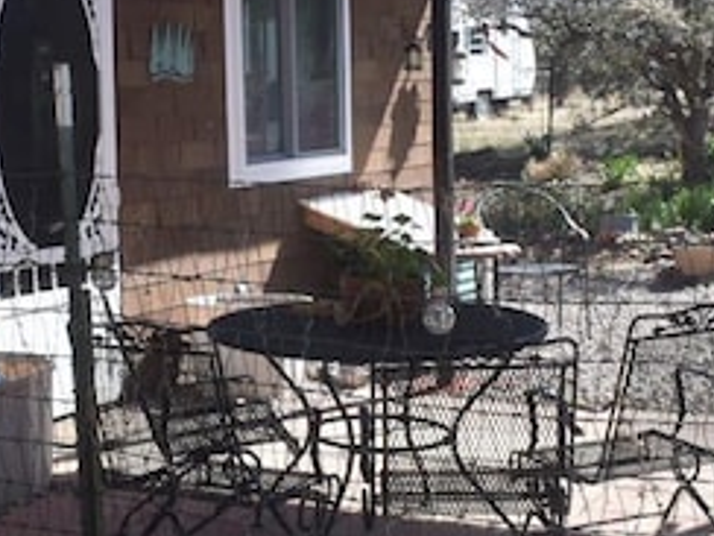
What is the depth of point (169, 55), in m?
7.64
